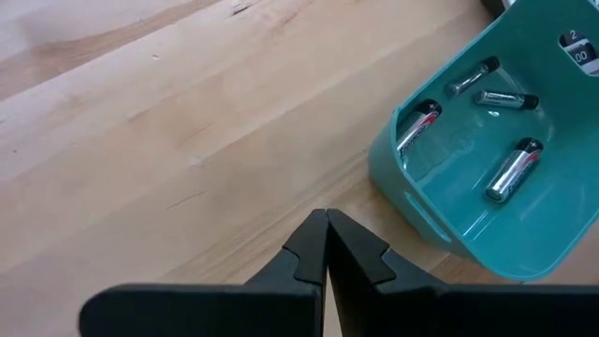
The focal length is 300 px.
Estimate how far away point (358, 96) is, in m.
0.21
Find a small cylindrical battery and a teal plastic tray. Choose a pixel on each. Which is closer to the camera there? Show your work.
Small cylindrical battery: at (517, 165), depth ≈ 20.3 cm
Teal plastic tray: at (518, 235), depth ≈ 17.4 cm
Comparison: 17.4 < 20.3
Answer: teal plastic tray
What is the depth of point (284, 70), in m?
0.20
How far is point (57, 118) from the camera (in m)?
0.18
